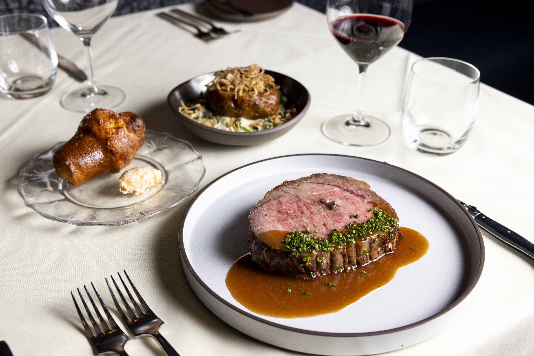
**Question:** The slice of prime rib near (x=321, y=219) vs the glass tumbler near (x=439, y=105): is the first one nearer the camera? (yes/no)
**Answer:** Yes

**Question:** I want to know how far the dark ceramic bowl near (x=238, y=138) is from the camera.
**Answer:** 0.615 meters

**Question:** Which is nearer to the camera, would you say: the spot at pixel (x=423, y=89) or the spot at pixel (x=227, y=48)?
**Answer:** The spot at pixel (x=423, y=89)

